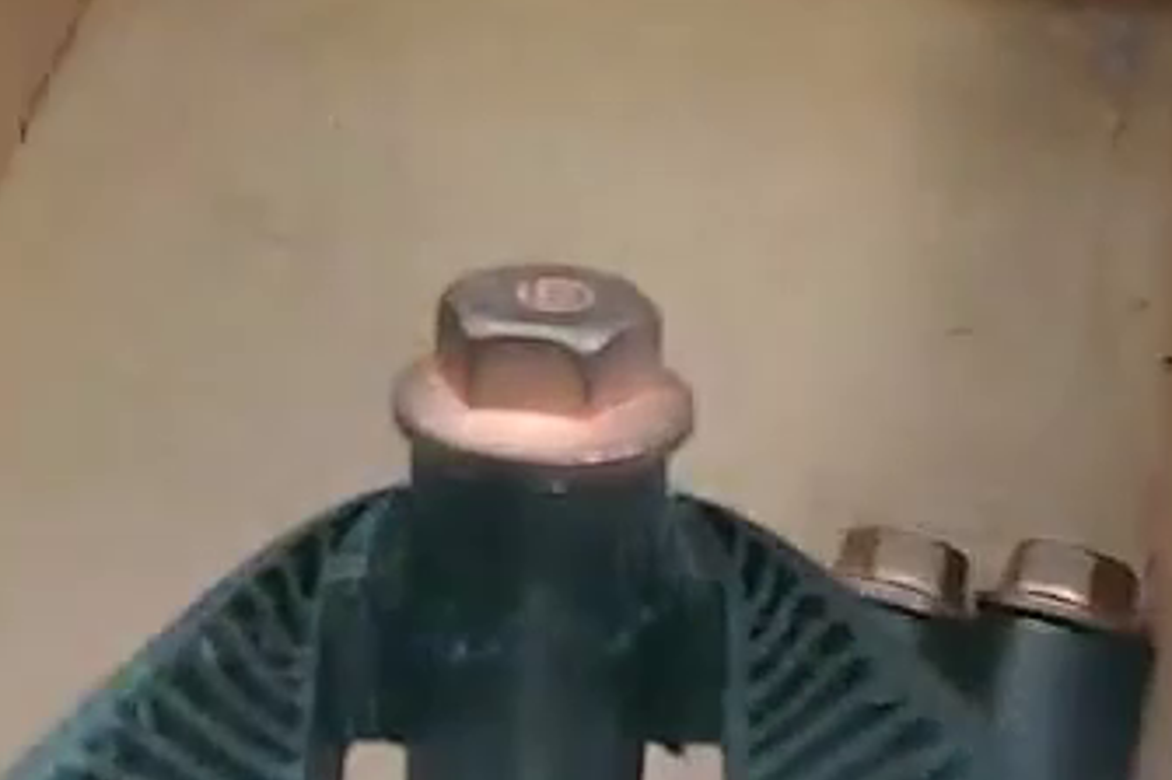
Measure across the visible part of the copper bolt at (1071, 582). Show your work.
Actual span: about 1.5 cm
Edges: (1007, 571), (1137, 595)
Span in the image = sqrt((1137 - 1007)^2 + (595 - 571)^2) = 132 px
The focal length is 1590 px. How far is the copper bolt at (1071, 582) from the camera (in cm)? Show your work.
Distance from the camera = focal length * actual span / span in the image = 1590 * 1.5 / 132 = 18.1 cm
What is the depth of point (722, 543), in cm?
11.8
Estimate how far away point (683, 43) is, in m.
0.25
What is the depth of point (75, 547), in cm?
22.7
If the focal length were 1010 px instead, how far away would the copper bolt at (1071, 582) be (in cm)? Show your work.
Distance from the camera = focal length * actual span / span in the image = 1010 * 1.5 / 132 = 11.5 cm
